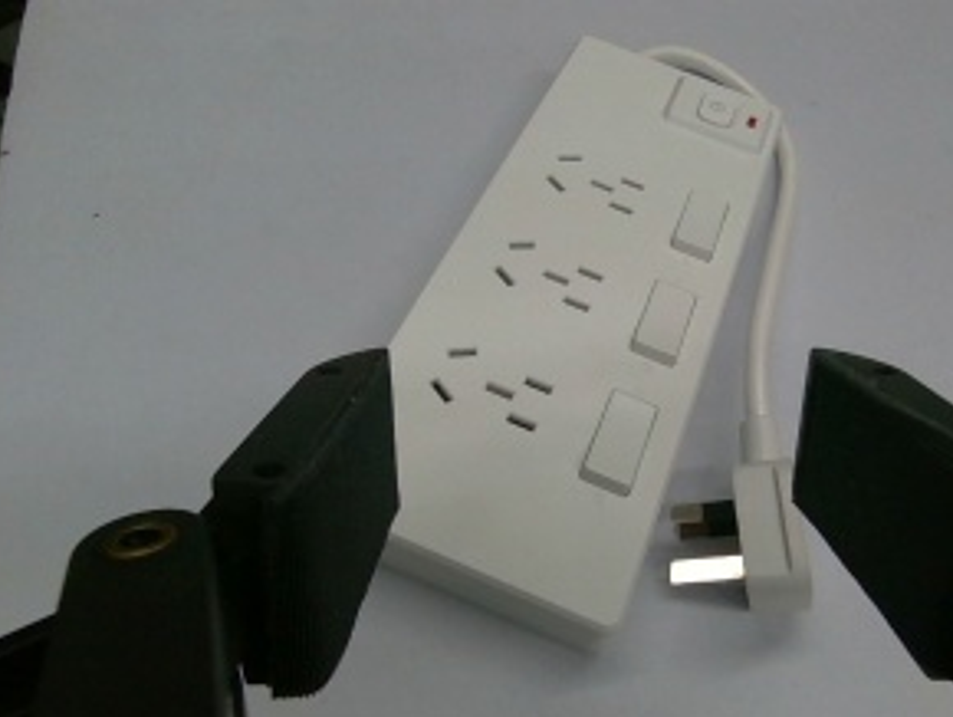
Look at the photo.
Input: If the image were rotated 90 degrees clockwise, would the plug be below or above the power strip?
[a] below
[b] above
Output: [a]
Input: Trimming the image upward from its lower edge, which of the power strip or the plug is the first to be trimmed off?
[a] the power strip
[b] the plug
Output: [b]
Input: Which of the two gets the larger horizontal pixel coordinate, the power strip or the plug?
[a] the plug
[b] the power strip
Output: [a]
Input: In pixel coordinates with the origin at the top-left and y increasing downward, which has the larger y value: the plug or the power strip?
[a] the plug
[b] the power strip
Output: [a]
